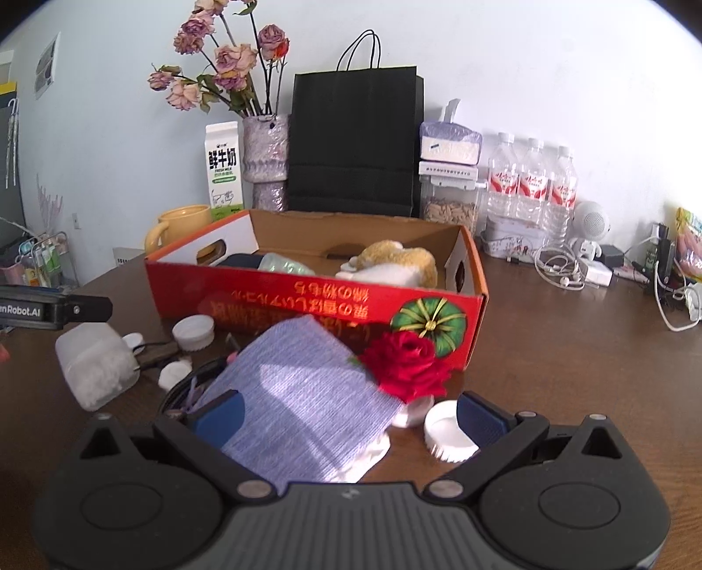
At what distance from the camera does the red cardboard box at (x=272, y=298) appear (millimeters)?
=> 267 mm.
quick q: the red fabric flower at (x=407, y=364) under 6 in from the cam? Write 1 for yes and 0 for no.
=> 0
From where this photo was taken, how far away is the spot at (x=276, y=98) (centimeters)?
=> 59.5 cm.
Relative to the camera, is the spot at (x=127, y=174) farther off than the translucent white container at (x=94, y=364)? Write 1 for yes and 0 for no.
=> 1
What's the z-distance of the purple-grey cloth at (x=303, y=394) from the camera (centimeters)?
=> 18.6 cm.
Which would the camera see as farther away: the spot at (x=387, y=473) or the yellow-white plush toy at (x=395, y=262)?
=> The yellow-white plush toy at (x=395, y=262).
